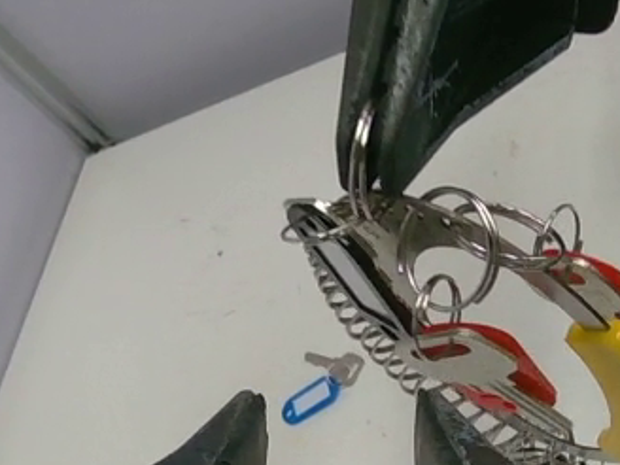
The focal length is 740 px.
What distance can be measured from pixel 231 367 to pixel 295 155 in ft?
0.715

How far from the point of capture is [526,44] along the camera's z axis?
17.3cm

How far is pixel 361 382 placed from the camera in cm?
50.4

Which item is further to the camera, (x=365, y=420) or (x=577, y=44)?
(x=577, y=44)

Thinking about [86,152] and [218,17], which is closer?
[218,17]

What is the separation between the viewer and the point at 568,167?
20.48 inches

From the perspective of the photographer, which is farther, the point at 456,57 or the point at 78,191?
the point at 78,191

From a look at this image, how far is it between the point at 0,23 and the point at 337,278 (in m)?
0.832

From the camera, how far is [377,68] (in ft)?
0.457

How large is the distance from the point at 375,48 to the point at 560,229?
0.387 meters

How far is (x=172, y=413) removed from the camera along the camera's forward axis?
0.585m

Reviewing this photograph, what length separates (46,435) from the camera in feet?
2.141

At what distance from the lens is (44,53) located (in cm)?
89.4

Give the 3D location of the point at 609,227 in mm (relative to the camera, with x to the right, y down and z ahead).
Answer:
(194, -3, 473)

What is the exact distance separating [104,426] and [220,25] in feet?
1.442

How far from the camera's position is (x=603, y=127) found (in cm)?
52.6

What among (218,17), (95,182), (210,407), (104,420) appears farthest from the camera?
(95,182)

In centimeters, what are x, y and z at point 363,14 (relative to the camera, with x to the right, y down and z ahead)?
(1.0, -4.0, 14.2)

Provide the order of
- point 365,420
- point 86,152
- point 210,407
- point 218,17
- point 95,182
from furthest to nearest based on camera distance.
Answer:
point 86,152, point 95,182, point 218,17, point 210,407, point 365,420

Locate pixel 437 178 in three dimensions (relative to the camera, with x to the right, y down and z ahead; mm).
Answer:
(100, -41, 582)

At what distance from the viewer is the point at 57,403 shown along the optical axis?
26.46 inches

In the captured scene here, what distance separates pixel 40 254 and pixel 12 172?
0.095 meters

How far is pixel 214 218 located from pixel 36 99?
1.141ft
